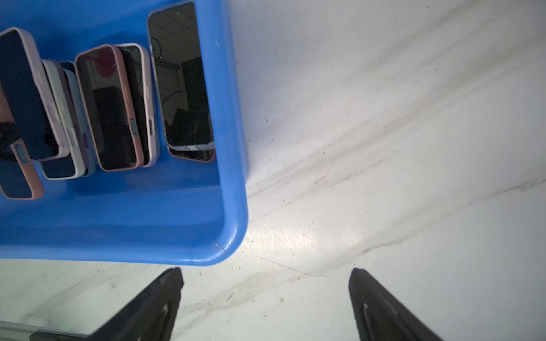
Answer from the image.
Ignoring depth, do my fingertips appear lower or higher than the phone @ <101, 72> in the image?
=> The fingertips are lower in the image.
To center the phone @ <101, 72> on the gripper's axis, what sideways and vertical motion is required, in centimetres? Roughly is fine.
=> Go 22cm to the left and 8cm up.
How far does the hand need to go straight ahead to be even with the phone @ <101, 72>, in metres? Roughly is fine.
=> 0.21m along the approach axis.
